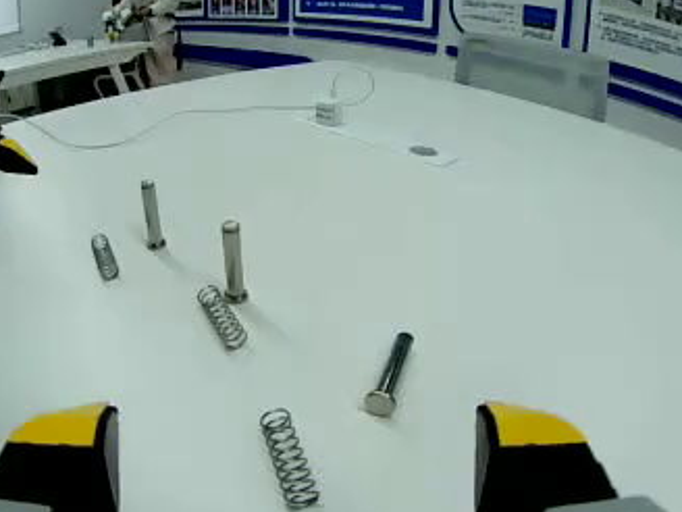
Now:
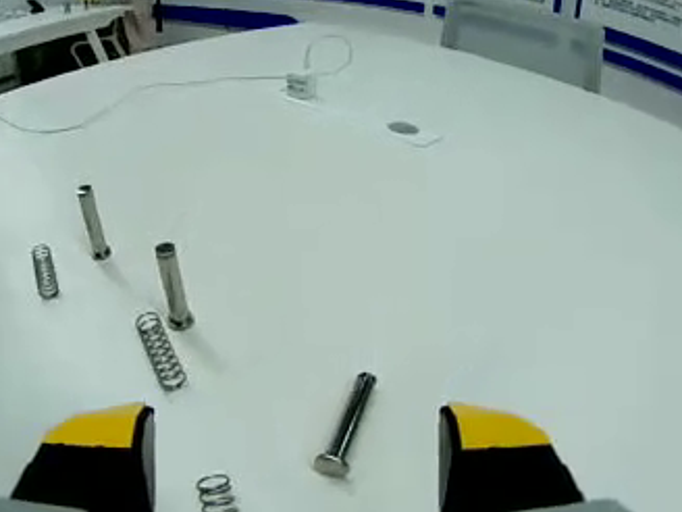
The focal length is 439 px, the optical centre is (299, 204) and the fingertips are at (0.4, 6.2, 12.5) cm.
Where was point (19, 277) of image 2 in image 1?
[78, 263]
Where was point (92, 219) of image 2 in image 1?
[152, 212]
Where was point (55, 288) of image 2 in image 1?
[114, 271]
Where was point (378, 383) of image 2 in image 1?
[414, 343]
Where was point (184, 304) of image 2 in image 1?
[241, 281]
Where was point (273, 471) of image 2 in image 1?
[328, 412]
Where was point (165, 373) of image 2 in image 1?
[227, 336]
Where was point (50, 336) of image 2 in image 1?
[110, 311]
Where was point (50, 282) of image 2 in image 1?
[110, 266]
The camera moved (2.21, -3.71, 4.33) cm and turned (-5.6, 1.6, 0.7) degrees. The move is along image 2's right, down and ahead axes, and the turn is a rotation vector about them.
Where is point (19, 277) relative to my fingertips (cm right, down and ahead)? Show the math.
Same point in image 1: (78, 263)
Lens distortion: too large to triangulate
Estimated depth ~ 28.2 cm
Right of the camera ~ -21.3 cm
Down from the camera ~ 5.6 cm
Offset = (right, down, depth) - fingertips = (-21.3, 5.6, 28.2) - (0.4, 6.2, 12.5) = (-21.7, -0.6, 15.7) cm
Would closing now pinch that exact spot? no
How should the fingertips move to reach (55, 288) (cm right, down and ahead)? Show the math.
Same point in image 1: (114, 271)
Lens distortion: too large to triangulate
Estimated depth ~ 26.7 cm
Right of the camera ~ -16.9 cm
Down from the camera ~ 5.8 cm
Offset = (right, down, depth) - fingertips = (-16.9, 5.8, 26.7) - (0.4, 6.2, 12.5) = (-17.3, -0.4, 14.2) cm
Would closing now pinch that exact spot? no
